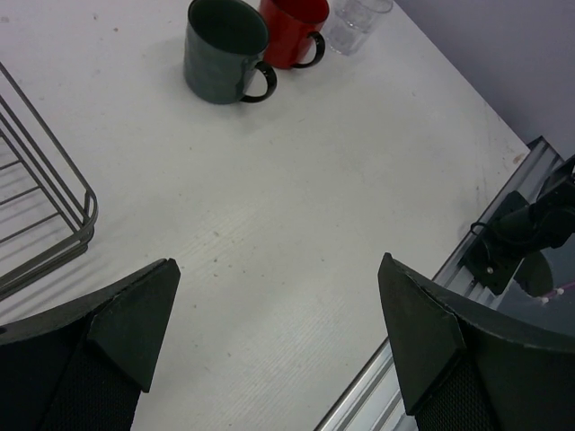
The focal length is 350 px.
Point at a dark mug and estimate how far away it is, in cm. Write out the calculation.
Pixel: (226, 33)
Endpoints: (185, 52), (263, 52)
Span in pixels = 263 - 185 = 78 px
Real span ≈ 8.7 cm
Depth = focal length × real span / span in pixels = 350 × 8.7 / 78 = 39.0 cm
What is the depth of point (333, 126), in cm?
49.4
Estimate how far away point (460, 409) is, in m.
0.08
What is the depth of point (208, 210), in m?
0.38
